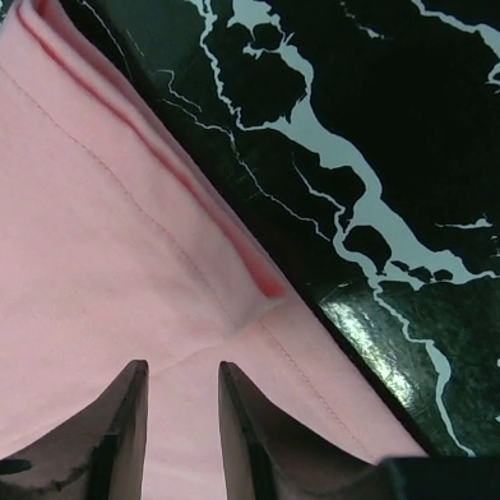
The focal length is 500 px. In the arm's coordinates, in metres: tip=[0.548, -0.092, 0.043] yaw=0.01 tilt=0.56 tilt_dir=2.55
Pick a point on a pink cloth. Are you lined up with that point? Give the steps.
Pink cloth: pixel (73, 250)
Going straight down, the gripper lands at: (217, 328)
Offset right in the image ≈ -0.057 m
Offset up in the image ≈ 0.018 m
Image right, in the arm's axes = (cos(yaw), sin(yaw)) = (cos(0.01), sin(0.01)) = (1.000, 0.010)
Image up, in the arm's axes = (-sin(yaw), cos(yaw)) = (-0.010, 1.000)
Move = offset right * image right + offset up * image up = -0.057 * (1.000, 0.010) + 0.018 * (-0.010, 1.000) = (-0.057, 0.017) m
New position = tip + move = (0.548, -0.092) + (-0.057, 0.017) = (0.491, -0.075) m
Distance to move = sqrt((-0.057)^2 + 0.017^2) = 0.059 m
Lined up (within 0.02 m)? 0.059 >= 0.02, so no
